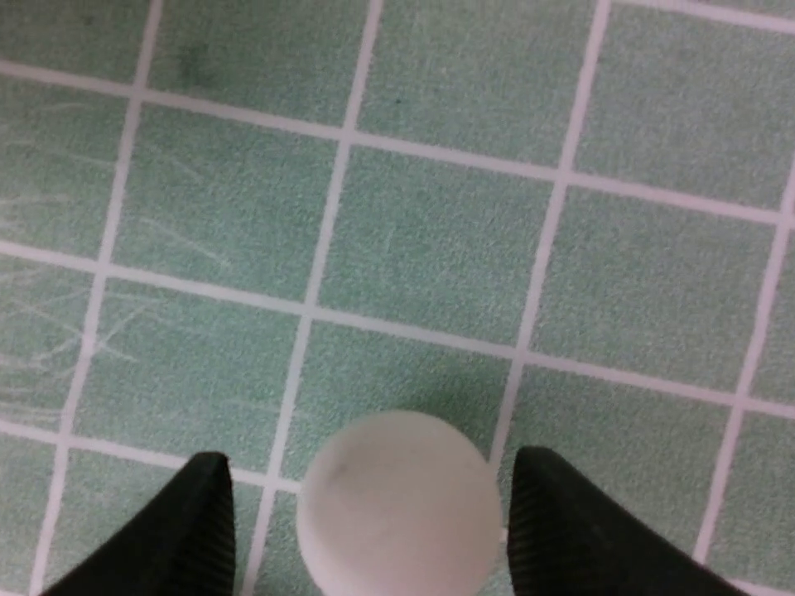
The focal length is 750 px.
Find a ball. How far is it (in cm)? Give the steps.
Location: (398, 497)
Endpoints: (298, 503), (500, 503)
Span in pixels = 500 - 298 = 202 px
Real span: about 3.8 cm
Depth = focal length * real span / span in pixels = 750 * 3.8 / 202 = 14.1 cm
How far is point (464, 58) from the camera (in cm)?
16.4
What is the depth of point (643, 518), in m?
0.165
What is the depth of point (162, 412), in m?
0.170
